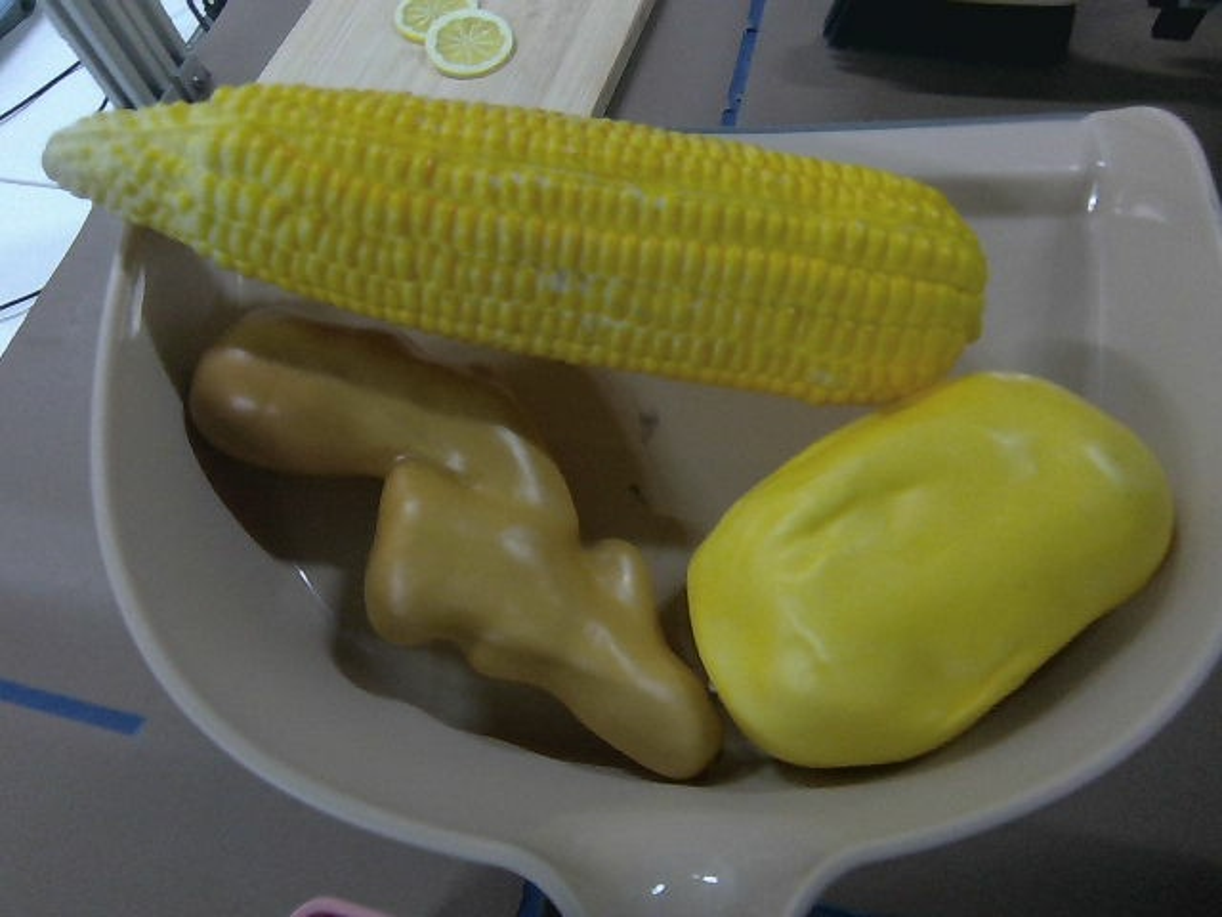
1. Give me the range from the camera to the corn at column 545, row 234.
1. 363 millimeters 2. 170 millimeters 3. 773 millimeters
2
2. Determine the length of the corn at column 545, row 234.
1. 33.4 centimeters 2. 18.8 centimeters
2
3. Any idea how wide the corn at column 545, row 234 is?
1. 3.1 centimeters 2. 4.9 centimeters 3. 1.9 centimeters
2
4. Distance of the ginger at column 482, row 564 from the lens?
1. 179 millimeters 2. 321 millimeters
1
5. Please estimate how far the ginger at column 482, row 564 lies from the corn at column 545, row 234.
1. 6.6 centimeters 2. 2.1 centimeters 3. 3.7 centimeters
1
